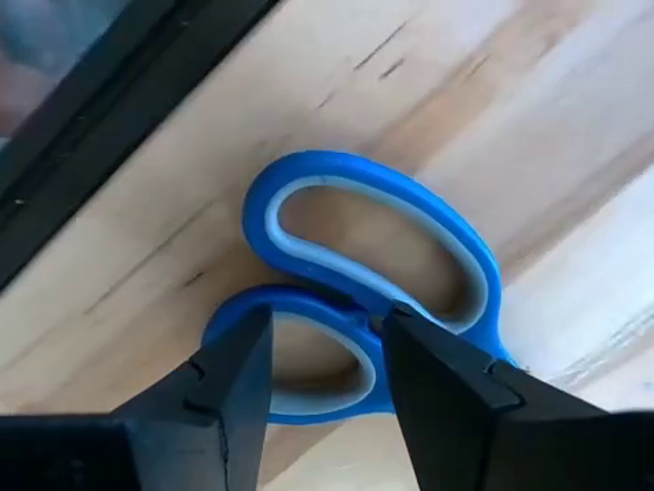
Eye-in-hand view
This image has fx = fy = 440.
Operator: Find the distance between pixel <111, 314> and the camera. Answer in centimetres. Digits only.
Robot: 11.1
Operator: How much distance separates the camera from the blue-handled scissors @ <372, 293>? Answer in centimetres. Digits only.
Robot: 11.0
Operator: Depth estimate for pixel <266, 102>, please. Answer in centimetres. Digits only.
Robot: 10.1
Operator: Can you tell how far pixel <255, 463> is from the camera? Answer in centimetres. Digits only.
Robot: 8.4
Operator: Please report the distance between the lens and pixel <423, 113>. Answer in centimetres. Digits only.
Robot: 10.8
Operator: Give the depth of pixel <339, 284> relative to the camera. Answer in centimetres. Digits only.
Robot: 10.8
Operator: Range to pixel <458, 117>? Answer in centimetres. Digits only.
Robot: 10.9
